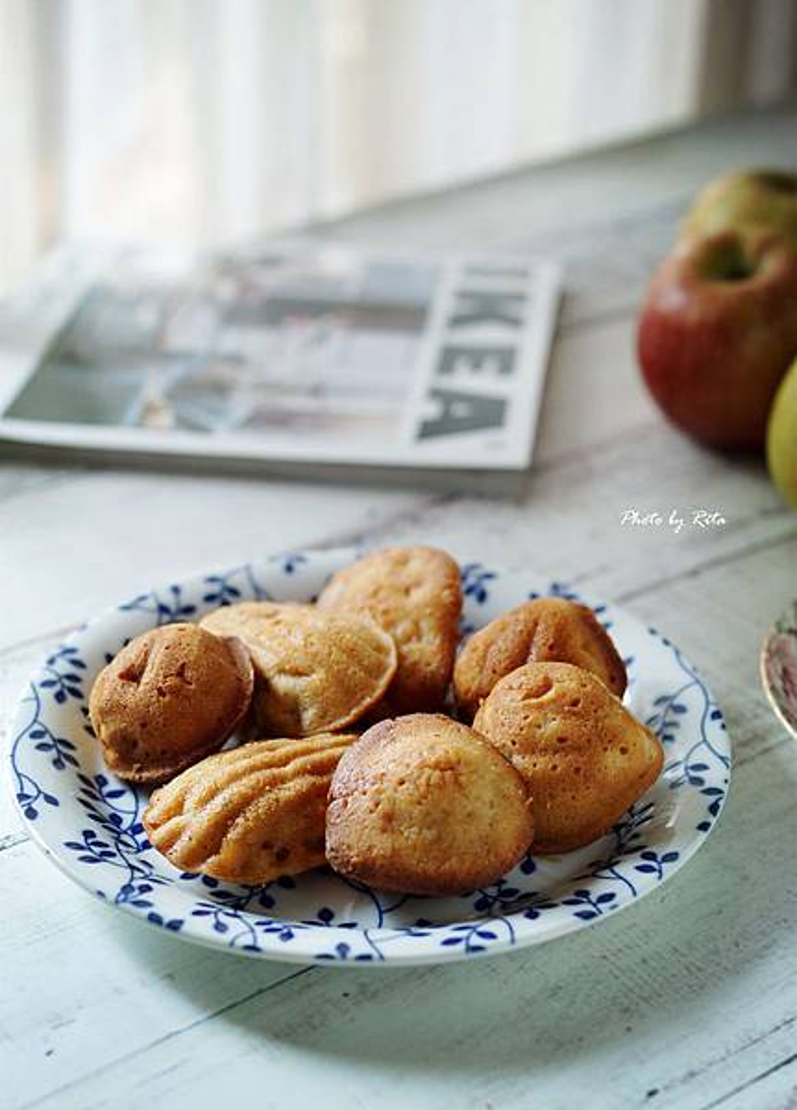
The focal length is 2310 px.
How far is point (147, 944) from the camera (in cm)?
66.4
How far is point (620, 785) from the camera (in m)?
0.67
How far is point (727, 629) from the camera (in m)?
0.82
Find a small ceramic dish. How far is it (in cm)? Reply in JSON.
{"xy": [326, 900], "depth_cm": 66.1}
